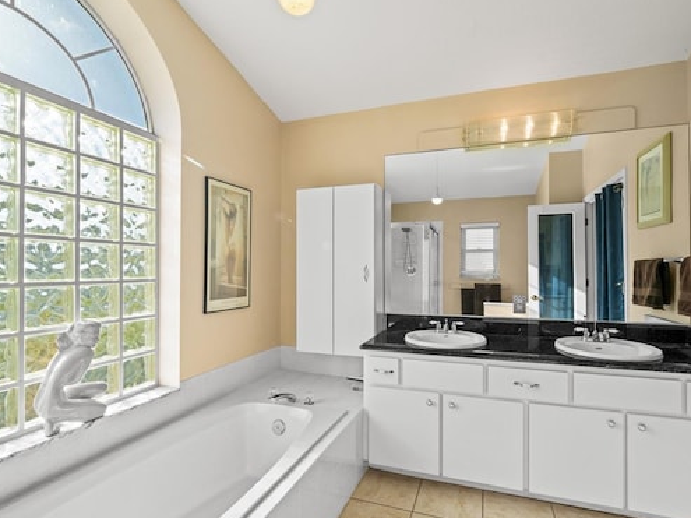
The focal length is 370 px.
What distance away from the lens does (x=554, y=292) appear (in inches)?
88.2

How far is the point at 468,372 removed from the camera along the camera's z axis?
1937 millimetres

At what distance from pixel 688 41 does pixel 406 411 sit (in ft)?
8.54

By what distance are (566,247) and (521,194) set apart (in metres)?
0.44

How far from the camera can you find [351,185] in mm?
2856

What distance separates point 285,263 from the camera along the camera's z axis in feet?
10.3

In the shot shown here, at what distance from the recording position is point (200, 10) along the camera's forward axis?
90.1 inches

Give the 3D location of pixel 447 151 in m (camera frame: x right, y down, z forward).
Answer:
(0.73, -0.76, 2.56)

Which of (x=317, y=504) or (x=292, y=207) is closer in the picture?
(x=317, y=504)

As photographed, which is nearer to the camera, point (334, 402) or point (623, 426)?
point (623, 426)

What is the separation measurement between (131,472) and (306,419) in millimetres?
834

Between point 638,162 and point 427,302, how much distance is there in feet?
5.18

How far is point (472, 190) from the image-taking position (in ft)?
8.06

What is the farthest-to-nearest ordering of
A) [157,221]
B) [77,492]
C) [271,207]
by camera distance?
[271,207]
[157,221]
[77,492]

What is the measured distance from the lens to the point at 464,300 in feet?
8.06

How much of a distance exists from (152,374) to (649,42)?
342 cm

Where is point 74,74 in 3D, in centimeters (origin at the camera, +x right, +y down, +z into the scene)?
(-129, -88, 194)

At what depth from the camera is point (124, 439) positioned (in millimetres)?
1903

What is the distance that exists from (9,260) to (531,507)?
2.68 meters

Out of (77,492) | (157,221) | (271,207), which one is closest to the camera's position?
(77,492)

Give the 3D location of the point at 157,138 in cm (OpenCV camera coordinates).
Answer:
(-108, -69, 228)

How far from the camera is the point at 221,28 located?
2.39 m

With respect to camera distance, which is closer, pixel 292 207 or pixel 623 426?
pixel 623 426
